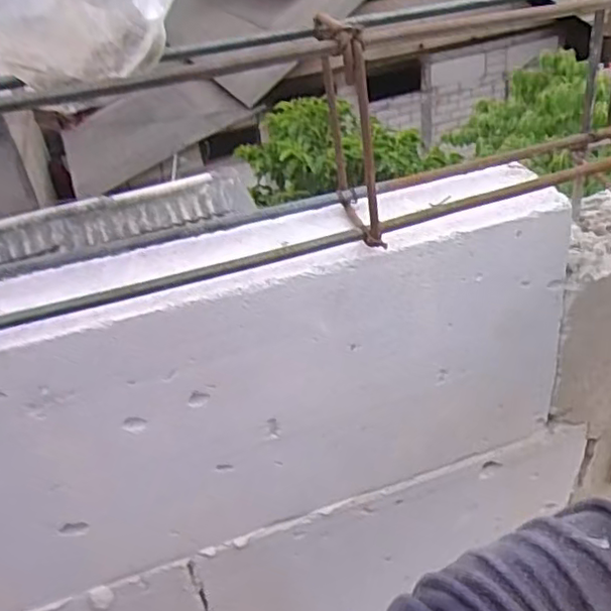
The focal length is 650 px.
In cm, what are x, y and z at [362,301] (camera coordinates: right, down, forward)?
(3.4, -0.2, 38.5)

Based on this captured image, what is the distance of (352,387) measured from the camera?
42.0cm

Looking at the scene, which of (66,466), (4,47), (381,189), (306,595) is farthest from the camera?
(306,595)

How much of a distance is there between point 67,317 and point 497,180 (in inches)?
11.18

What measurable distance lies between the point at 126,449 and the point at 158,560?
104 millimetres

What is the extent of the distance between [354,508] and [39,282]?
268 mm

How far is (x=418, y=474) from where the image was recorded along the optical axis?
0.49 m

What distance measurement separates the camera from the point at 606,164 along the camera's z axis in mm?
393

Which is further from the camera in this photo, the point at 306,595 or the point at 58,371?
the point at 306,595

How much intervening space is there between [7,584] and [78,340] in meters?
0.19

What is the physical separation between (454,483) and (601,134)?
11.06 inches

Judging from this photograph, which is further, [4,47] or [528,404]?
[528,404]

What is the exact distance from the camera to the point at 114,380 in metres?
0.36

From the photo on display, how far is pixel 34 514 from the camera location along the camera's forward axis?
0.40m

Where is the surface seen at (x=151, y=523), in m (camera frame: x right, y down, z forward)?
(-0.099, 0.141, 0.432)

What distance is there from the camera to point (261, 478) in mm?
440

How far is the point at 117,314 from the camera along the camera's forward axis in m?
0.35

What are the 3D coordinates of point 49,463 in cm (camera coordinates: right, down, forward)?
(-14.5, 9.0, 38.3)

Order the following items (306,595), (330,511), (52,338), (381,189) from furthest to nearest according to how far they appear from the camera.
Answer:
(306,595) → (330,511) → (381,189) → (52,338)

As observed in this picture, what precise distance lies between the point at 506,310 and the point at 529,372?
0.07 metres

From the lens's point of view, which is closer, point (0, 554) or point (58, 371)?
point (58, 371)

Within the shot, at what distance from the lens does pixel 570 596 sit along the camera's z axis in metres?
0.25

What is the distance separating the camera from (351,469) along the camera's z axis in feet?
1.51
